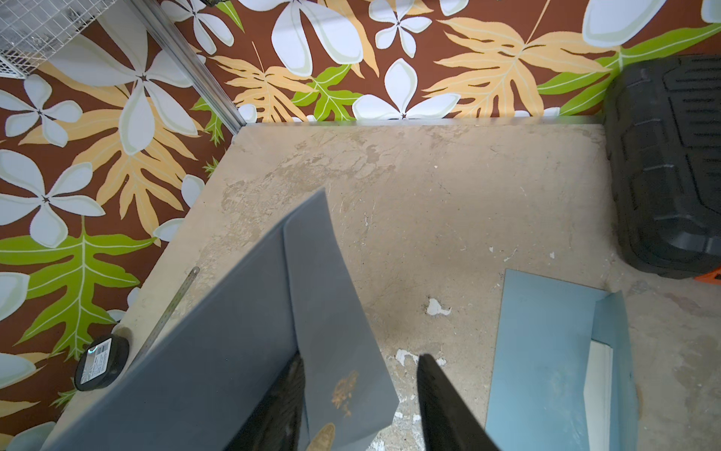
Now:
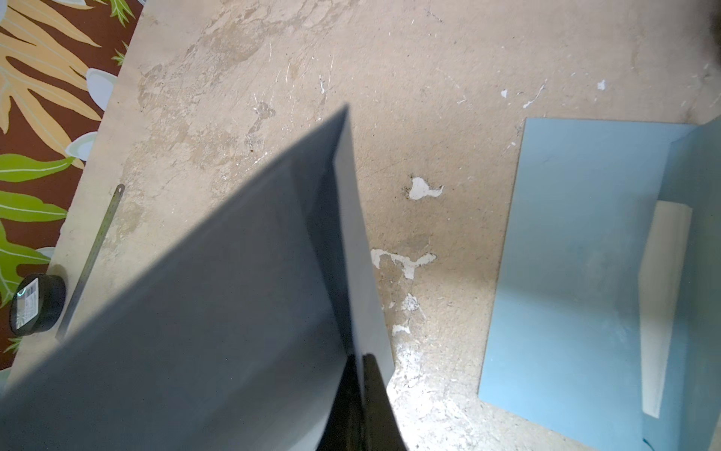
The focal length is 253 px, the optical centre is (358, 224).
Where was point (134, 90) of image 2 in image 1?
[219, 195]
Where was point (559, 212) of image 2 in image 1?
[530, 339]
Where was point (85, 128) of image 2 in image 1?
[171, 216]
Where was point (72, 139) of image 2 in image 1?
[160, 223]
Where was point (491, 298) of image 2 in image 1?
[486, 400]
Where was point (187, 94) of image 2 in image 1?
[262, 207]
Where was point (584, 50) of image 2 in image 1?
[540, 231]
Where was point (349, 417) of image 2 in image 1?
on the gripper
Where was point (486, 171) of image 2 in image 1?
[480, 302]
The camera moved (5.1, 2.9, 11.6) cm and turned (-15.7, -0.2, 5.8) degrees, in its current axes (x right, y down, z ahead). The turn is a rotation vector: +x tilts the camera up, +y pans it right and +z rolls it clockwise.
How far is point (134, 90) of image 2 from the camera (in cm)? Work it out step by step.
In image 1: (219, 195)
Lens distortion: small, but non-square pixels can throw off triangulation
Depth by eye ≈ 42.8 cm
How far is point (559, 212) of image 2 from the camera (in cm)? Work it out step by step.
In image 1: (530, 339)
Lens distortion: small, but non-square pixels can throw off triangulation
Depth by eye ≈ 20.1 cm
